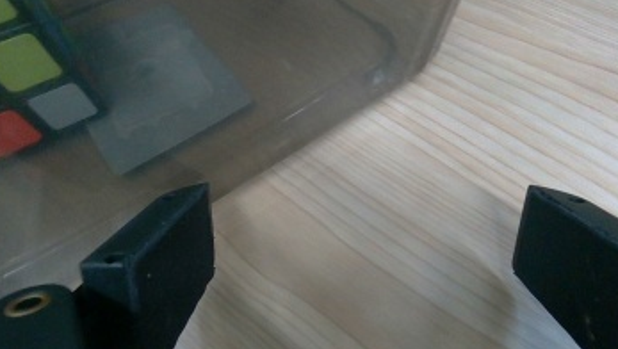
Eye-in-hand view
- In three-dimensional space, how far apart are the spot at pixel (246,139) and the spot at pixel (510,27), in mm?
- ~120 mm
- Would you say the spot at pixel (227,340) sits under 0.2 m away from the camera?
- yep
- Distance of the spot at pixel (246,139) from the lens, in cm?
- ~11.5 cm
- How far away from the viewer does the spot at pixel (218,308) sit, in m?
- ~0.102 m
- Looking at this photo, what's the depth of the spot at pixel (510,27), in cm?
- ~15.6 cm
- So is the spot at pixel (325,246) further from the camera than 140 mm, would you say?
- nope
